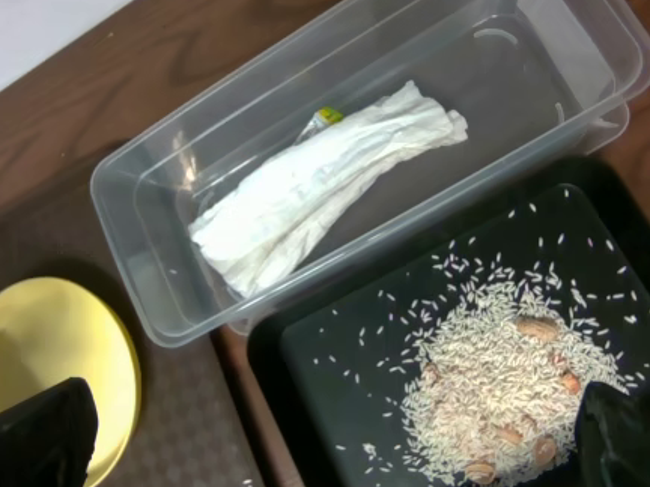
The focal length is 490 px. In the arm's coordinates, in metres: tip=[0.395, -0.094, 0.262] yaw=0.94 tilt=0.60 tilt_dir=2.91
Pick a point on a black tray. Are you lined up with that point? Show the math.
Black tray: pixel (328, 408)
Where the gripper would land if lowered straight down: (427, 339)
Error right in the image ≈ -0.073 m
Error up in the image ≈ -0.053 m
Image right, in the arm's axes = (cos(yaw), sin(yaw)) = (cos(0.94), sin(0.94)) = (0.590, 0.808)
Image up, in the arm's axes = (-sin(yaw), cos(yaw)) = (-0.808, 0.590)
Move = error right × image right + error up × image up = -0.073 × (0.590, 0.808) + (-0.053) × (-0.808, 0.590) = (0.000, -0.090) m
Goal = tip + move = (0.395, -0.094) + (0.000, -0.090) = (0.395, -0.184) m
Length of the move = √(0.000² + (-0.090)²) = 0.090 m
Lined up (within 0.02 m)? 0.090 ≥ 0.02, so no
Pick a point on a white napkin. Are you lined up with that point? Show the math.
White napkin: pixel (259, 232)
Where the gripper would land if lowered straight down: (427, 339)
Error right in the image ≈ -0.114 m
Error up in the image ≈ 0.075 m
Image right, in the arm's axes = (cos(yaw), sin(yaw)) = (cos(0.94), sin(0.94)) = (0.590, 0.808)
Image up, in the arm's axes = (-sin(yaw), cos(yaw)) = (-0.808, 0.590)
Move = error right × image right + error up × image up = -0.114 × (0.590, 0.808) + 0.075 × (-0.808, 0.590) = (-0.128, -0.048) m
Goal = tip + move = (0.395, -0.094) + (-0.128, -0.048) = (0.267, -0.142) m
Length of the move = √((-0.128)² + (-0.048)²) = 0.137 m
Lined up (within 0.02 m)? 0.137 ≥ 0.02, so no
